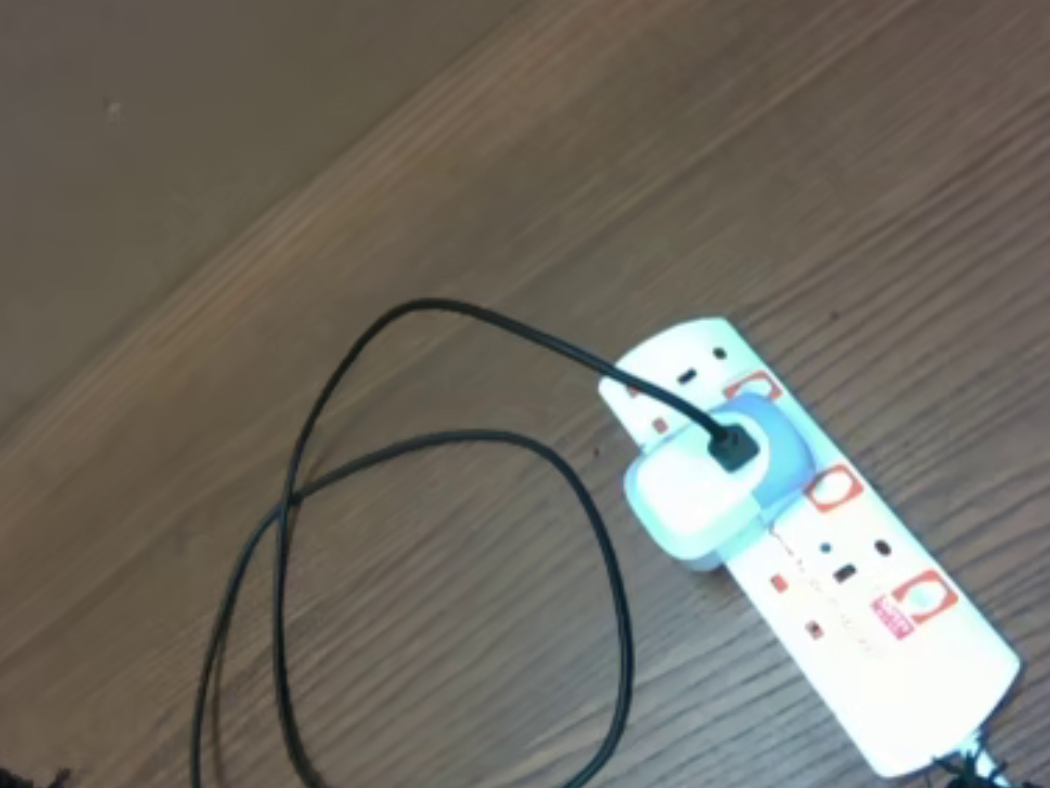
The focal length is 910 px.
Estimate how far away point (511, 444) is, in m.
0.454
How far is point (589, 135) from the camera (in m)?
0.491
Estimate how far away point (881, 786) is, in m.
0.343
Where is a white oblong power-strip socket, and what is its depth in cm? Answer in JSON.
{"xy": [889, 641], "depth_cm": 33.2}
